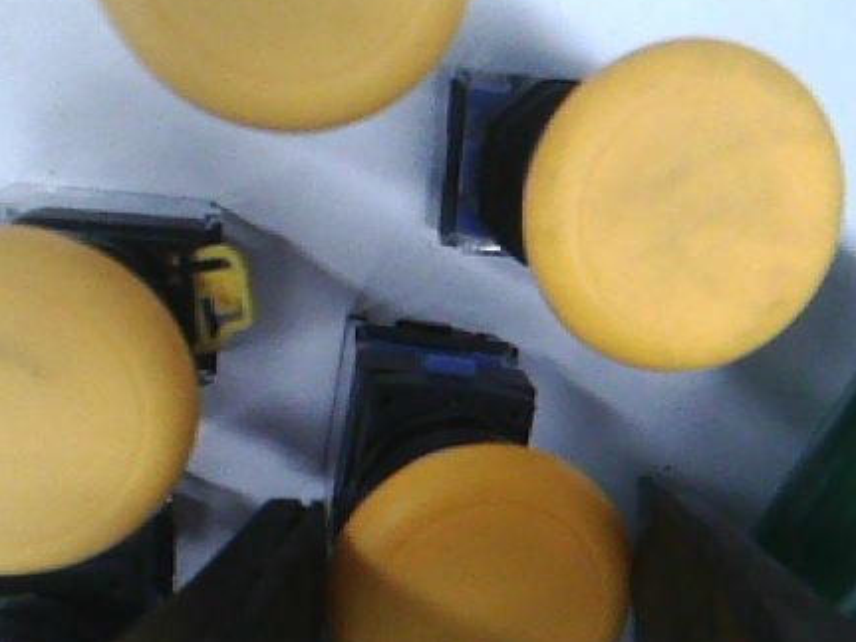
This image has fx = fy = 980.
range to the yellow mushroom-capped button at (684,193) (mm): 110
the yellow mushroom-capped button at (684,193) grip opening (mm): 37
